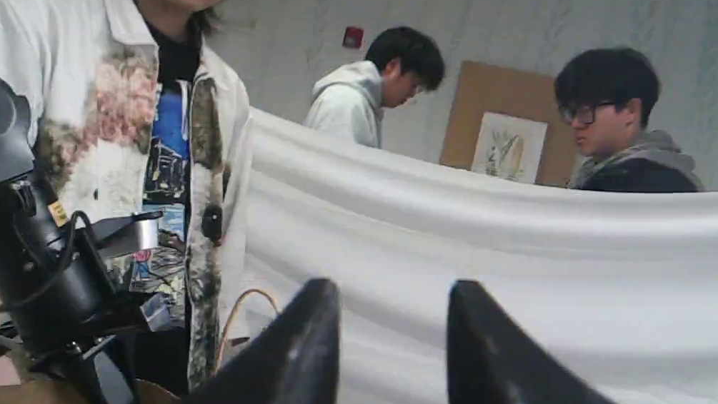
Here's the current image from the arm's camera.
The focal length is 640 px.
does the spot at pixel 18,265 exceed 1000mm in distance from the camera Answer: No.
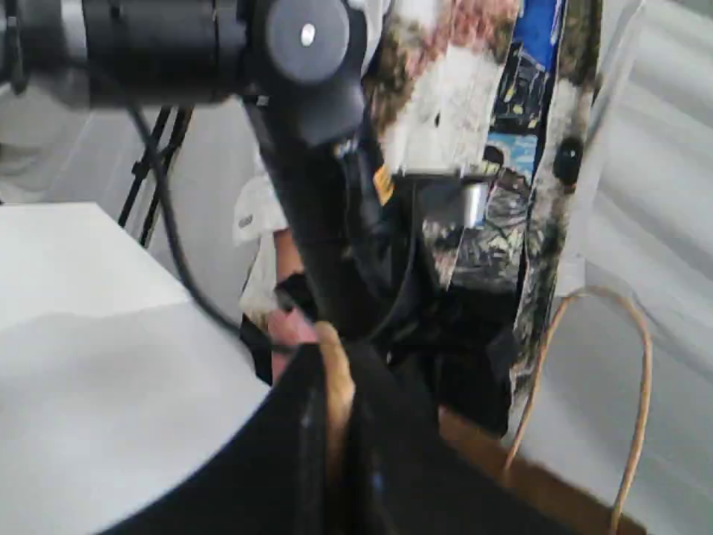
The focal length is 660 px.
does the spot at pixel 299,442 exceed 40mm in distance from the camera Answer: Yes.
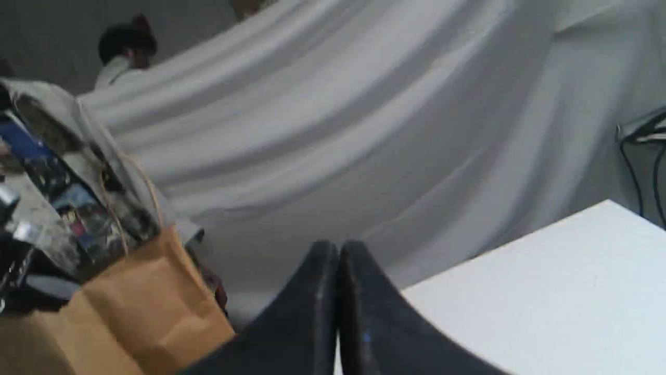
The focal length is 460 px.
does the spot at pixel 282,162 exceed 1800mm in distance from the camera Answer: No.
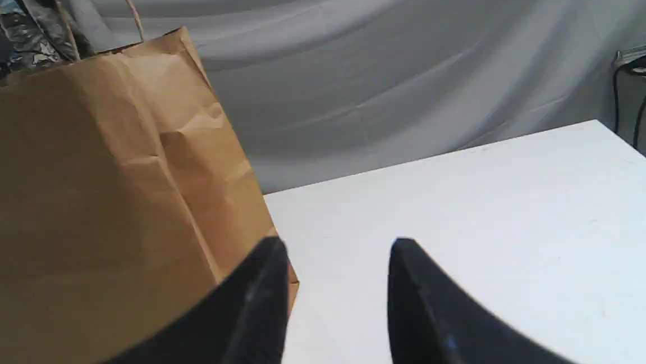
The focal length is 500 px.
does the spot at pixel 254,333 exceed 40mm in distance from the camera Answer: Yes.
